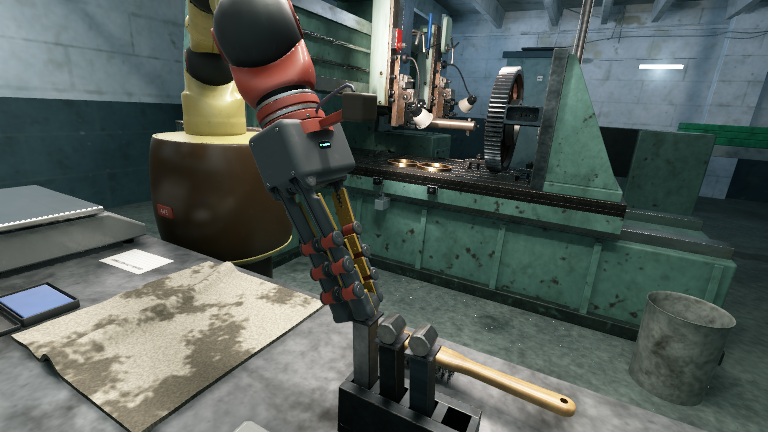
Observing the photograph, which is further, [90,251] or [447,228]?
[447,228]

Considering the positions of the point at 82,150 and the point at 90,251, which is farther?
the point at 82,150

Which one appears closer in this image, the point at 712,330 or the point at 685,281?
the point at 712,330

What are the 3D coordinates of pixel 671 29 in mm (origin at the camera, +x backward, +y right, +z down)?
(-6516, 5152, -3342)

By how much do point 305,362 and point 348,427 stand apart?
0.136 metres

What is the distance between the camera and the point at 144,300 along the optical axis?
620mm

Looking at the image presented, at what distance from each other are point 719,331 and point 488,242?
3.950 feet

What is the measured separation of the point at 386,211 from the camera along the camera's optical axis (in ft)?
9.128

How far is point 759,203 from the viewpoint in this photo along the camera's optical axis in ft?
20.992

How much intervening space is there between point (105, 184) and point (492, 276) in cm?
402.5

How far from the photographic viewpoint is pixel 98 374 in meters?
0.453

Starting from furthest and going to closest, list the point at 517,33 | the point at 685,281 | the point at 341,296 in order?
the point at 517,33 > the point at 685,281 > the point at 341,296

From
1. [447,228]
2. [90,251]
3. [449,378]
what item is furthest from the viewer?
[447,228]

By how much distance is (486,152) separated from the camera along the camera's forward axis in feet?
8.301

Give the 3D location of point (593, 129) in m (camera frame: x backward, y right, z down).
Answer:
(-1.994, 1.149, -0.474)

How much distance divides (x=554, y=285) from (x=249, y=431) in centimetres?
235.5

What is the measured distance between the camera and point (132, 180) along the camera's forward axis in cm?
409.7

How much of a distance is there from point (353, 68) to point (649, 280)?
2378mm

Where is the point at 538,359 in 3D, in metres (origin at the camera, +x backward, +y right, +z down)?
(-1.919, 0.815, 0.757)

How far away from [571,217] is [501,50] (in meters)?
7.025

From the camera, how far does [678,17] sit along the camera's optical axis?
647.2cm

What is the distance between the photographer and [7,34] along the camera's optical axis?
9.937ft

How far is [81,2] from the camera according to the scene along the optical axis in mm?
3414
